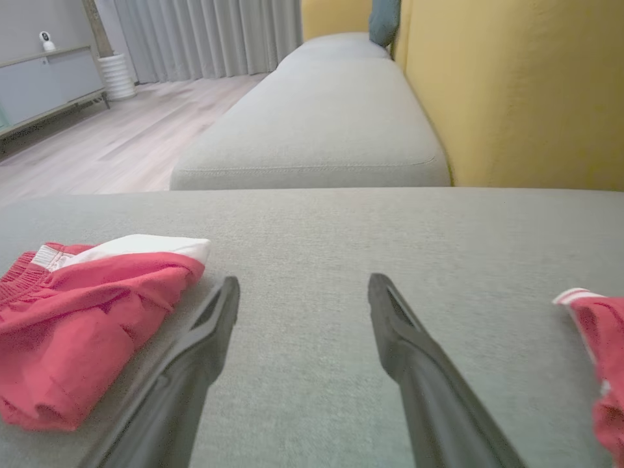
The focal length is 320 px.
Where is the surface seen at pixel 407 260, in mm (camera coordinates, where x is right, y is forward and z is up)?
(83, 282, -24)

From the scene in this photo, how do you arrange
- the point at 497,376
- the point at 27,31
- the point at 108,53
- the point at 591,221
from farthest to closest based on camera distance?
the point at 108,53 > the point at 27,31 > the point at 591,221 > the point at 497,376

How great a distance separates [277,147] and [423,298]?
46.9 cm

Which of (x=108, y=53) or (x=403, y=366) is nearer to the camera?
(x=403, y=366)

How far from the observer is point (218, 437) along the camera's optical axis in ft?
0.573

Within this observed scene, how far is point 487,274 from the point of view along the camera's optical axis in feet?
0.865

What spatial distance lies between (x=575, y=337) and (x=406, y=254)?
0.131 meters

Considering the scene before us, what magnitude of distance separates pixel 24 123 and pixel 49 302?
8.644ft

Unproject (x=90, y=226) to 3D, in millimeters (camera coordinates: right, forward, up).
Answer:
(-277, 387, 10)

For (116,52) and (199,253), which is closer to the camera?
(199,253)

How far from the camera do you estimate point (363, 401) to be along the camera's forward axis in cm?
18.5

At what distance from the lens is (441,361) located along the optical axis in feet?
0.235

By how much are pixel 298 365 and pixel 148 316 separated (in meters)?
0.110

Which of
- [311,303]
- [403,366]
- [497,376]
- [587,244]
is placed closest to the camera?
[403,366]

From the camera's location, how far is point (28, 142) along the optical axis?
2168mm

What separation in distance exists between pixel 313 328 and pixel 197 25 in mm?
4014

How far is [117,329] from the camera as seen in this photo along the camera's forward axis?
19.8cm

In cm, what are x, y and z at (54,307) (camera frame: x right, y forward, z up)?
(-16.5, 19.2, -4.7)

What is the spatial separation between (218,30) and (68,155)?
7.461 feet

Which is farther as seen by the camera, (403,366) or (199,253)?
(199,253)

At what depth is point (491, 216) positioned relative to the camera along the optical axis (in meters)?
0.339

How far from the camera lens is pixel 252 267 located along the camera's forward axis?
0.289 meters

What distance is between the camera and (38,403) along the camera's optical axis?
0.155 metres
